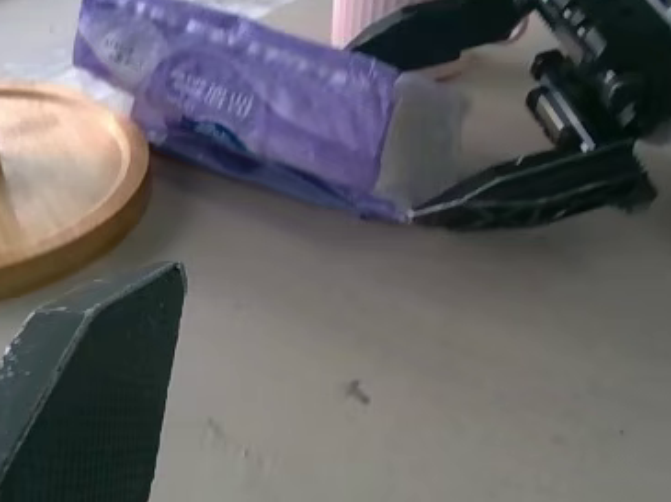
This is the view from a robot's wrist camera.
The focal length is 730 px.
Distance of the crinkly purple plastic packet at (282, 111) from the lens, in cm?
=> 22 cm
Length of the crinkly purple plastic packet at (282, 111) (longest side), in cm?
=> 14 cm
